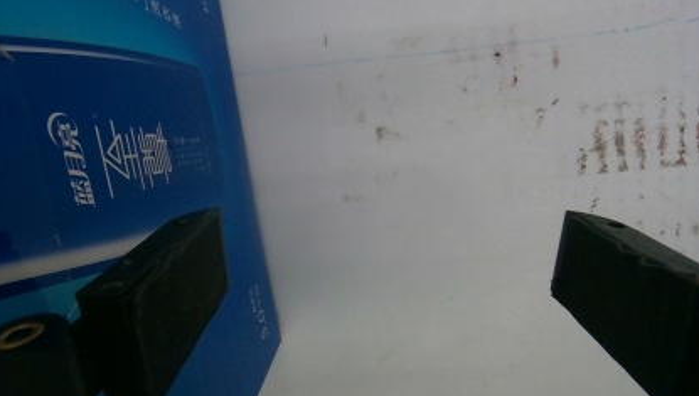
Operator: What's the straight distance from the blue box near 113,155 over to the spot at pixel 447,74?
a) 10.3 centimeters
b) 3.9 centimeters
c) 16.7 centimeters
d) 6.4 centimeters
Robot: c
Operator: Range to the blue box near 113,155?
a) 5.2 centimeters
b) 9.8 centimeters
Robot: b
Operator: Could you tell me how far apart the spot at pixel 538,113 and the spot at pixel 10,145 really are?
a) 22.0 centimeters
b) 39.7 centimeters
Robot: a
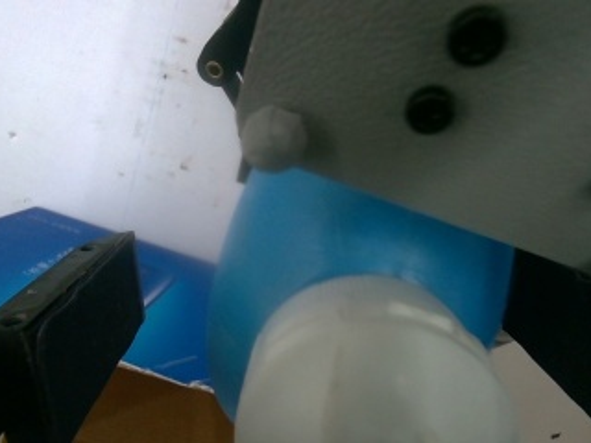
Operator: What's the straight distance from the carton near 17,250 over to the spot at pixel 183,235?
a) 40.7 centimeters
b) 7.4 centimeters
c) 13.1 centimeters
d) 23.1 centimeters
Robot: c
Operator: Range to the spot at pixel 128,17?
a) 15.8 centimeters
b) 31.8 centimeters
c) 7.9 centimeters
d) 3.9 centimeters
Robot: b
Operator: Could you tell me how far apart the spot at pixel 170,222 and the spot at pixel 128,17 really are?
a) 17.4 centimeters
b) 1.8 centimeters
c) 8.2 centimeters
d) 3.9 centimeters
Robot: a
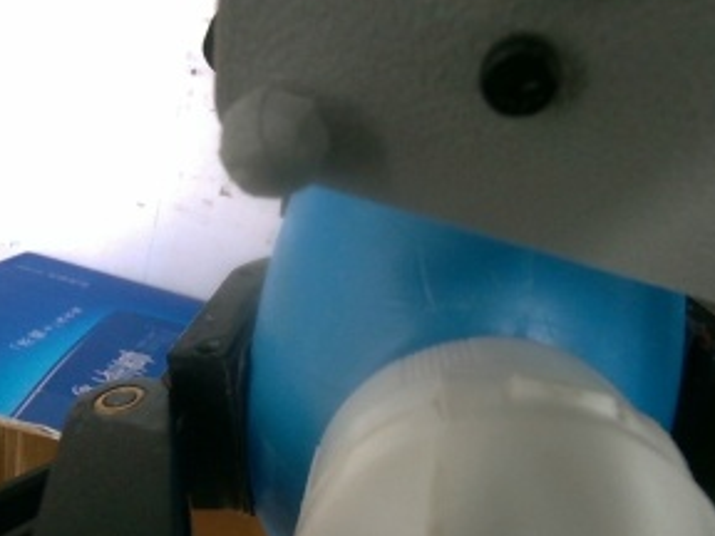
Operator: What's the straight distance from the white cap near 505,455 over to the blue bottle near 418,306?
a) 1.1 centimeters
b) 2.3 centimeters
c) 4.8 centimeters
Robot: b
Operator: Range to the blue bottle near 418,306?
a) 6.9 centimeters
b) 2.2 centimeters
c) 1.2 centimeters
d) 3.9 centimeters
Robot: a
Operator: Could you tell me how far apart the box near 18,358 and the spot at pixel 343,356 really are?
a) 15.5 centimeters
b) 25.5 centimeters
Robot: b
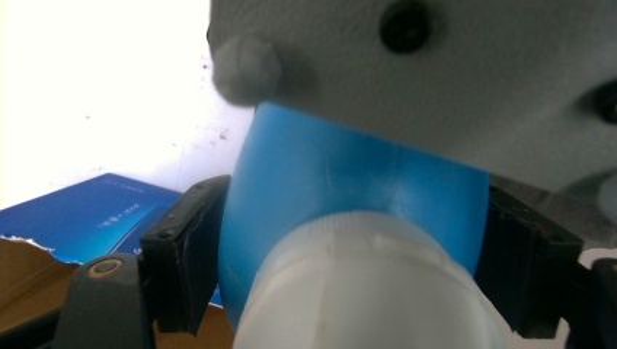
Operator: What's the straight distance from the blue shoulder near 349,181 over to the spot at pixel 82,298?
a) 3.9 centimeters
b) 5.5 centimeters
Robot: b
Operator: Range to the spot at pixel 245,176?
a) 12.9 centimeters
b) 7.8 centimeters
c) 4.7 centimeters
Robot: b
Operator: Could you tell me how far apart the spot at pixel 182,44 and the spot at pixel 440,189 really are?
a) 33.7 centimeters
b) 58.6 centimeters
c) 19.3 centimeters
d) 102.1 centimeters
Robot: a
